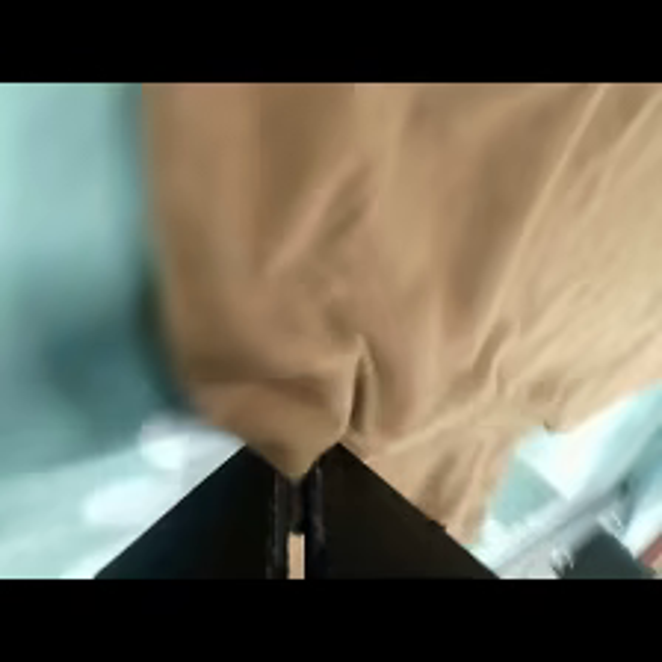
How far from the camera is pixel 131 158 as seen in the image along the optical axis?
0.10 metres

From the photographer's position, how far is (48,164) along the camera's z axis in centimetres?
9.7

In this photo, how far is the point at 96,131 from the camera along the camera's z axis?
98 mm

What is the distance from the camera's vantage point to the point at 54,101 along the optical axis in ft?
0.30

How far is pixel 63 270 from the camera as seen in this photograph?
0.11 m

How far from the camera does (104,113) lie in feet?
0.32

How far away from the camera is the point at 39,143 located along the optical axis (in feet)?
0.31

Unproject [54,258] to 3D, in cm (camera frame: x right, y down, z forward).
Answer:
(-3.8, -1.3, 10.6)

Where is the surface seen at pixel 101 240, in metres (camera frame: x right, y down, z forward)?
(-0.032, -0.016, 0.110)

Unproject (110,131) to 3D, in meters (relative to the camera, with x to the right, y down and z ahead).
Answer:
(-0.028, -0.030, 0.100)

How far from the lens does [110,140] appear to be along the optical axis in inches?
3.95

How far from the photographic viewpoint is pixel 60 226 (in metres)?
0.10
